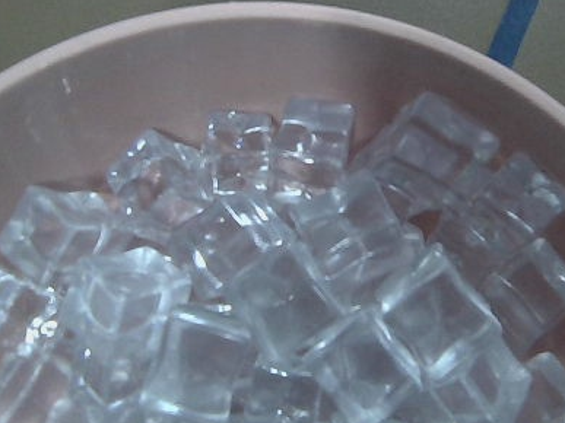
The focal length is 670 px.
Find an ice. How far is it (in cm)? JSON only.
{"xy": [206, 344], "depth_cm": 17.3}
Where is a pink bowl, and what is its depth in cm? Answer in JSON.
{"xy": [50, 121], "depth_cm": 15.9}
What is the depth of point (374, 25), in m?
0.141
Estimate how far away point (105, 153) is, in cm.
18.5
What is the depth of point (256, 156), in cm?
18.9
